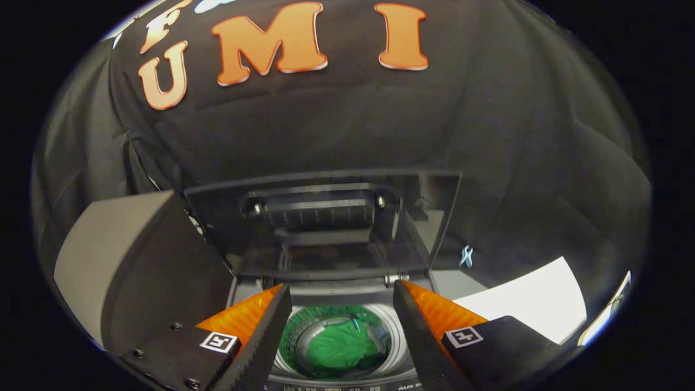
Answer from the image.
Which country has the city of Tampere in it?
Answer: Tampere is in Finland.
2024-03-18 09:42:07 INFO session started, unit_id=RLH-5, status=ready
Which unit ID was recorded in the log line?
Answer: RLH-5
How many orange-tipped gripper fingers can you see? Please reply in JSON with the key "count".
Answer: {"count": 2}
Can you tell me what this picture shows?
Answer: A two-fingered gripper with orange tips is held over an open top-loading machine with green material inside, in front of a black cloth hung with large orange letters.
The spot at (290, 258) or the black cloth wall at (335, 123), farther from camera?
Answer: The black cloth wall at (335, 123), it's more distant.
What's the distance between the spot at (414, 165) and the spot at (290, 258)? Roughly is fine.
Answer: Just about 0.62 metres.
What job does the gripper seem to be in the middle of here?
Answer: Handling laundry at a washing machine
